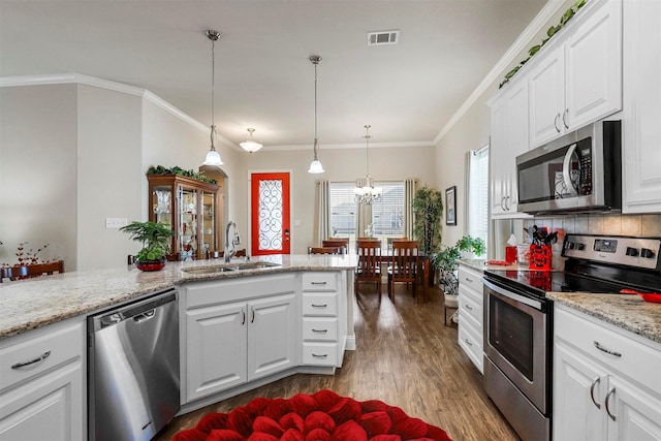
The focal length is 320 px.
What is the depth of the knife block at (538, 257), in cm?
232.8
